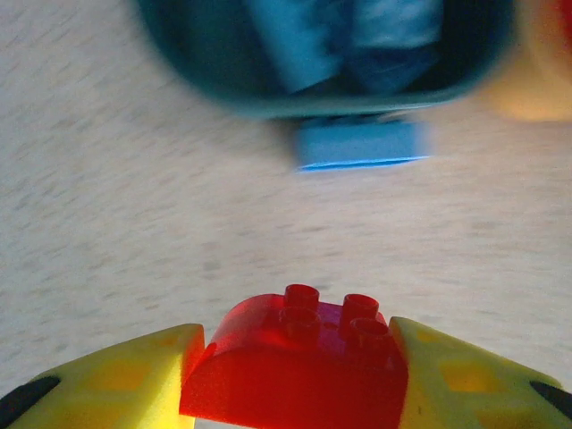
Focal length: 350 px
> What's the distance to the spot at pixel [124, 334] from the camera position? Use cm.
About 20 cm.
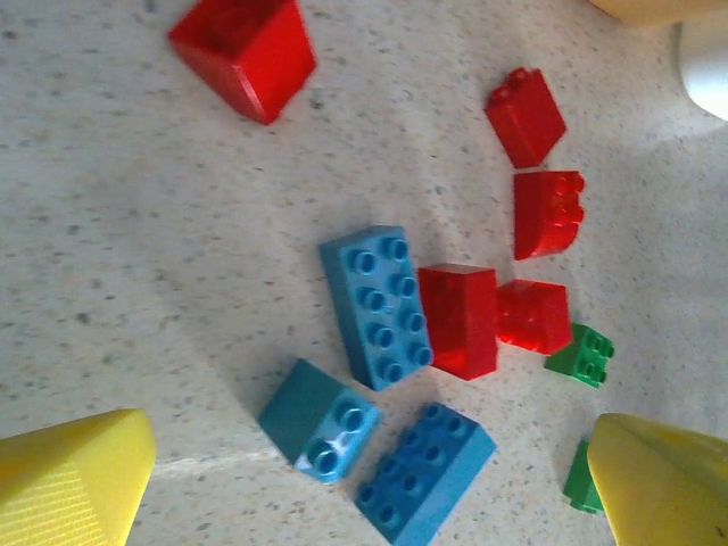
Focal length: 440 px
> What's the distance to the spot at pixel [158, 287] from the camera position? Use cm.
About 15 cm.
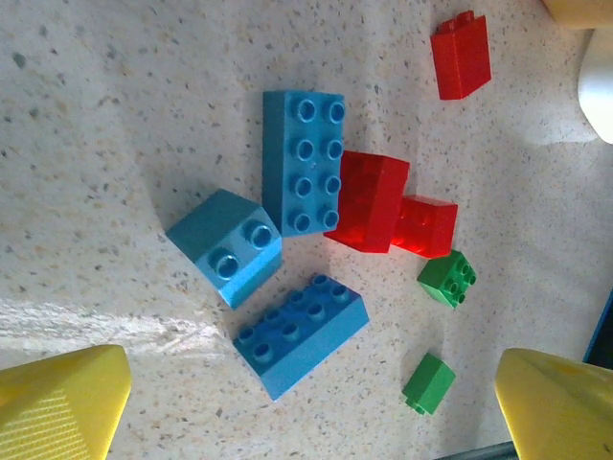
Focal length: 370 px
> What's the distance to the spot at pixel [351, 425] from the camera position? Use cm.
About 27 cm.
